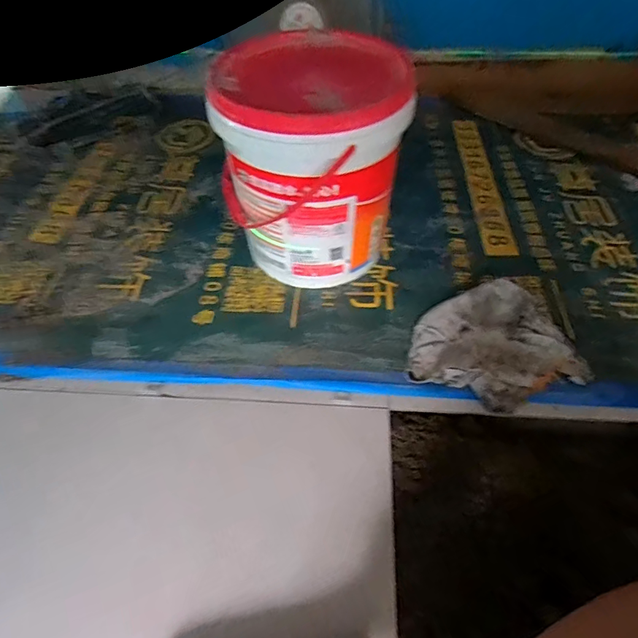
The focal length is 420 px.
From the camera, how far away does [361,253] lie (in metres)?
0.80

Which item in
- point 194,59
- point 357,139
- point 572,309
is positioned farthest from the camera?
point 194,59

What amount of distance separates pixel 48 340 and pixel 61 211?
1.222ft

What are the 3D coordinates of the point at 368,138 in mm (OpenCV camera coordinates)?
(70, -251, 592)

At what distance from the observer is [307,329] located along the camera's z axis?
2.527 ft

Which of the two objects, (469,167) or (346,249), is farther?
(469,167)

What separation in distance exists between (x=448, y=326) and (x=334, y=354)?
0.683ft

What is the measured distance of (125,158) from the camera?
43.86 inches

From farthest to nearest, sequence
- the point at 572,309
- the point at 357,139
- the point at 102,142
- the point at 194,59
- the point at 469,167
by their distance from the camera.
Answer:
1. the point at 194,59
2. the point at 102,142
3. the point at 469,167
4. the point at 572,309
5. the point at 357,139

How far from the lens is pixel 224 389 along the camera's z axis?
692 millimetres

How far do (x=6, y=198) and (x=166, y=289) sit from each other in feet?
1.75

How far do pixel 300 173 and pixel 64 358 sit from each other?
50.6cm

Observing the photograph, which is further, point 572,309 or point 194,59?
point 194,59

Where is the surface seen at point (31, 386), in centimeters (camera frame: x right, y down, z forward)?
(-46.0, 10.7, 68.0)

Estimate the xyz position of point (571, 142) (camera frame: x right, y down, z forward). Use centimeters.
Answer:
(74.8, -52.4, 125.9)

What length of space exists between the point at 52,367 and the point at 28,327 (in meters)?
0.13

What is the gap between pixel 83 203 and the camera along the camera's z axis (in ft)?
3.29

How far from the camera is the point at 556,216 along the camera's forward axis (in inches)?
36.48

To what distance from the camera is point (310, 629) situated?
19.41 inches

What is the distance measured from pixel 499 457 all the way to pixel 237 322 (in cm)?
48.6

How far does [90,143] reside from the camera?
1.15 m

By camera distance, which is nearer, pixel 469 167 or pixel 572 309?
pixel 572 309

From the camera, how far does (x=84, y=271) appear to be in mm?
868
